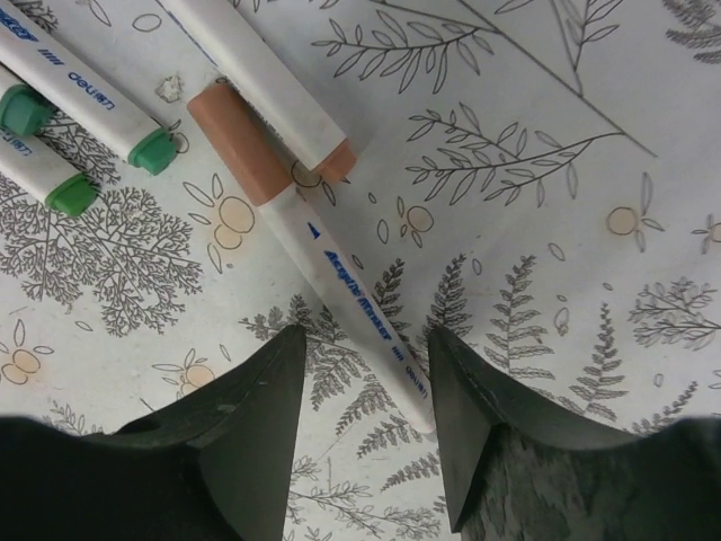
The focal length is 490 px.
(1) Is the white pen at column 18, row 53 left or right of the robot hand? Tell me briefly.
Solution: The answer is left.
(2) Is the gripper lined up with the green cap at column 154, row 152 to within 4 cm?
Solution: No.
(3) If the hand keeps moving straight where it points, how far until the fingertips are level with the green cap at column 154, row 152? Round it. Tell me briefly.
Solution: That'd be 2 cm.
(4) What is the current distance between the fingertips and the tan cap at column 216, row 107? Round it. Tell me briefly.
Solution: Around 8 cm, I'd say.
(5) How much more must the gripper move forward for its fingers to be level with the white pen at column 18, row 53? Round it. Tell me briefly.
Solution: The white pen at column 18, row 53 is 3 cm ahead.
